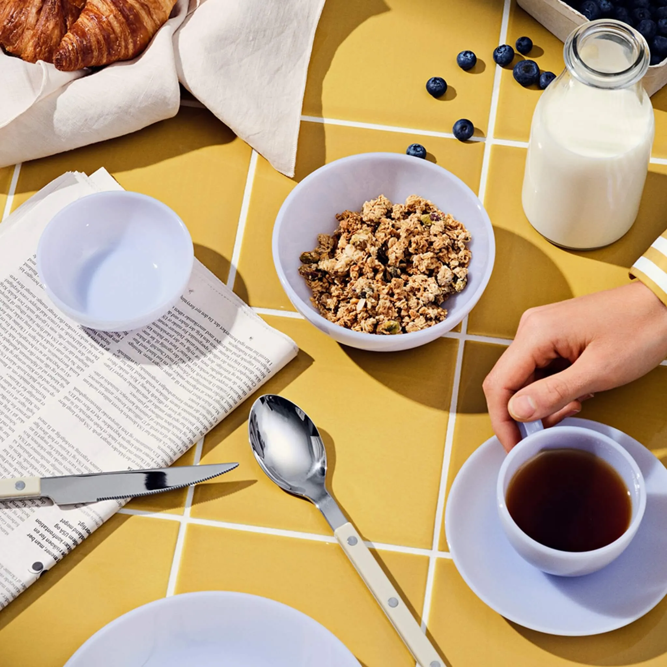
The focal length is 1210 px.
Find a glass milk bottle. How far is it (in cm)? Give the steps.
Location: (590, 139)
Edges: (570, 247), (612, 21)
Span in the image = √((612 − 570)² + (247 − 21)²) = 230 px
Physical span ≈ 13.8 cm
Depth = focal length × physical span ÷ span in the image = 1210 × 13.8 ÷ 230 = 72.6 cm
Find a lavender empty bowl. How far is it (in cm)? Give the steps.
Location: (115, 260)
Edges: (38, 267), (192, 253)
Span in the image = √((192 − 38)² + (267 − 253)²) = 155 px
Physical span ≈ 10.4 cm
Depth = focal length × physical span ÷ span in the image = 1210 × 10.4 ÷ 155 = 81.2 cm
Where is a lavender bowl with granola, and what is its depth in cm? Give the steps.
Location: (383, 251)
Edges: (273, 241), (493, 259)
Span in the image = √((493 − 273)² + (259 − 241)²) = 221 px
Physical span ≈ 14.2 cm
Depth = focal length × physical span ÷ span in the image = 1210 × 14.2 ÷ 221 = 77.7 cm
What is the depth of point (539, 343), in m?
0.741
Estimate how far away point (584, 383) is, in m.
0.729
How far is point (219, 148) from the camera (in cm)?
85.6
